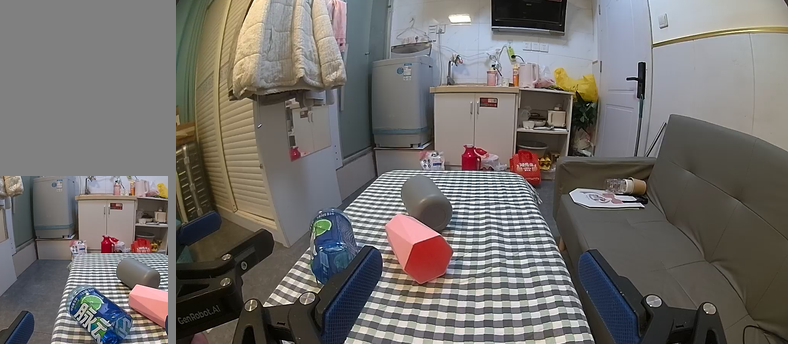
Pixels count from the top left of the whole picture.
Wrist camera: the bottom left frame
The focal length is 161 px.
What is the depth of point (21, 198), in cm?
158.2
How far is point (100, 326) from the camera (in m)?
0.218
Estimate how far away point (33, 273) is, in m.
1.672
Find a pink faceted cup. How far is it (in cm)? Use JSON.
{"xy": [153, 305], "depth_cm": 27.2}
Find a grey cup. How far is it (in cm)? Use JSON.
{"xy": [138, 272], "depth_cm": 36.6}
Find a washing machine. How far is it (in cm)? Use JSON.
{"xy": [53, 207], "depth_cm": 179.7}
